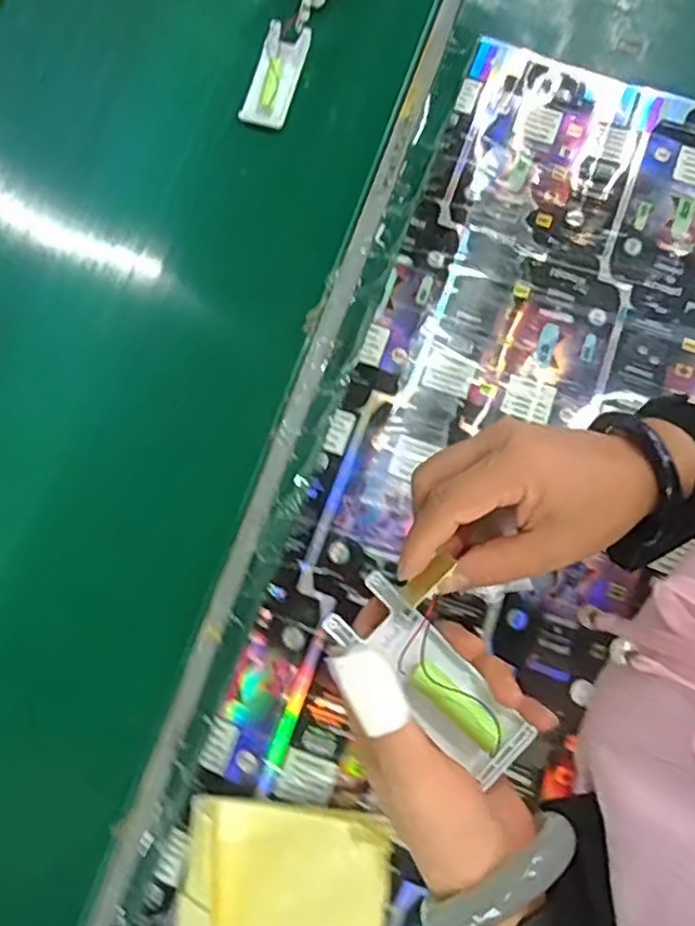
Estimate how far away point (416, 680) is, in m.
0.322
